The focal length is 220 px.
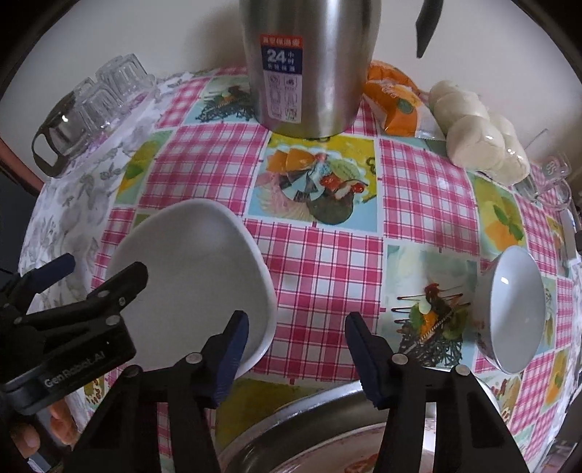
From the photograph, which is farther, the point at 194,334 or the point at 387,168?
the point at 387,168

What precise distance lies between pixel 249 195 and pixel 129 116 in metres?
0.28

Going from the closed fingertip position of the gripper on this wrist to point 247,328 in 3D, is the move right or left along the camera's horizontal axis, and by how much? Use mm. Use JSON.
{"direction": "left", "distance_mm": 25}

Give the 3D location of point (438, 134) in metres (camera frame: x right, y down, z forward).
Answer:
(0.173, -0.147, 0.198)

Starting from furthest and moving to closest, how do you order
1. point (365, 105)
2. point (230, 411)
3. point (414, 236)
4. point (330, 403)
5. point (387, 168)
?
point (365, 105)
point (387, 168)
point (414, 236)
point (230, 411)
point (330, 403)

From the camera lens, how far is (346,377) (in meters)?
0.15

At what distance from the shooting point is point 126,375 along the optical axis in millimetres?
59

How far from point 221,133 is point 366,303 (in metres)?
0.23

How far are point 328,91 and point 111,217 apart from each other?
26.3 centimetres

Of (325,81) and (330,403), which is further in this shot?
(325,81)

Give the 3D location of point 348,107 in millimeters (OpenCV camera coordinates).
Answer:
(55, -152, 188)

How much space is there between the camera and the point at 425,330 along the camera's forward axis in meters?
0.16

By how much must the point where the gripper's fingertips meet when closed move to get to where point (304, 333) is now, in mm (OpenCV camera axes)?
(6, 22, 35)

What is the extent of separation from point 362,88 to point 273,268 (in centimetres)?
20.6

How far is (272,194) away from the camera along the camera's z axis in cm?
19.3

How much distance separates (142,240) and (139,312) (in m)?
0.08

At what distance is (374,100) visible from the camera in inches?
8.04

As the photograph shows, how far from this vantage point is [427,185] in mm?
197

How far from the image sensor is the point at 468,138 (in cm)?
16.1

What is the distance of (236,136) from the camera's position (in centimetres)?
21.7

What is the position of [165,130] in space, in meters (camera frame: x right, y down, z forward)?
(-0.170, -0.165, 0.223)

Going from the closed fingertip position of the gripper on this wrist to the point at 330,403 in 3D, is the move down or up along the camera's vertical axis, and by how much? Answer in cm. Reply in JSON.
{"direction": "down", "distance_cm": 4.1}

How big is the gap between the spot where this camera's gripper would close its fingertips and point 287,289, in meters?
0.05

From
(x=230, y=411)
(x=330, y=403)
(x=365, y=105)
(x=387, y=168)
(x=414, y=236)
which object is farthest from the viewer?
(x=365, y=105)

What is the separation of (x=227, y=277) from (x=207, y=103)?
0.24m

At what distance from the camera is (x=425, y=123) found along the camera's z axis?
193 mm
